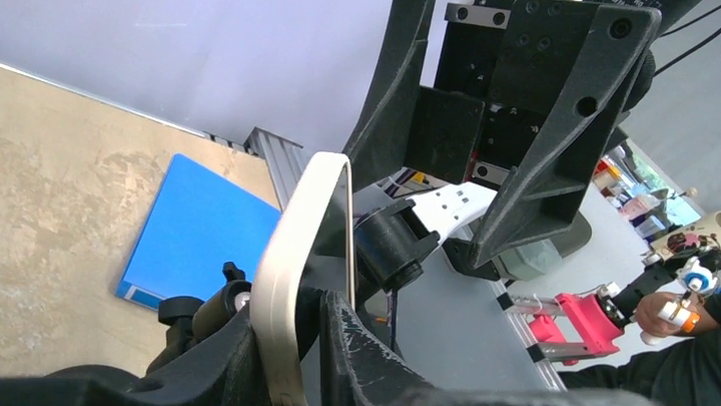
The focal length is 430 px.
Where is the phone left-right relative to the gripper fingers, and how far? Give it in millimetres. Roughly is fine.
=> right 4 mm
